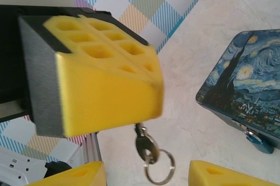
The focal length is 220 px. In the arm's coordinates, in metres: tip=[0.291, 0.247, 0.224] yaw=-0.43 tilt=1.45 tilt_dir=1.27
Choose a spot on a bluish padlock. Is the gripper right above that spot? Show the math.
Bluish padlock: pixel (259, 142)
Going straight down, the gripper lands at: (146, 171)
Offset right in the picture ≈ 0.007 m
Offset up in the picture ≈ 0.122 m
Picture right, in the arm's axes = (cos(yaw), sin(yaw)) = (cos(-0.43), sin(-0.43)) = (0.909, -0.417)
Picture up, in the arm's axes = (-sin(yaw), cos(yaw)) = (0.417, 0.909)
Move = offset right × picture right + offset up × picture up = 0.007 × (0.909, -0.417) + 0.122 × (0.417, 0.909) = (0.057, 0.108) m
Target = tip + move = (0.291, 0.247) + (0.057, 0.108) = (0.348, 0.355) m
Length of the move = √(0.057² + 0.108²) = 0.122 m
Lined up (within 0.02 m)? 0.122 ≥ 0.02, so no
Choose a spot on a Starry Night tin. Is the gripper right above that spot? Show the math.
Starry Night tin: pixel (270, 89)
Going straight down, the gripper lands at: (146, 171)
Offset right in the picture ≈ 0.054 m
Offset up in the picture ≈ 0.134 m
Picture right, in the arm's axes = (cos(yaw), sin(yaw)) = (cos(-0.43), sin(-0.43)) = (0.909, -0.417)
Picture up, in the arm's axes = (-sin(yaw), cos(yaw)) = (0.417, 0.909)
Move = offset right × picture right + offset up × picture up = 0.054 × (0.909, -0.417) + 0.134 × (0.417, 0.909) = (0.105, 0.099) m
Target = tip + move = (0.291, 0.247) + (0.105, 0.099) = (0.396, 0.346) m
Length of the move = √(0.105² + 0.099²) = 0.144 m
Lined up (within 0.02 m)? 0.144 ≥ 0.02, so no
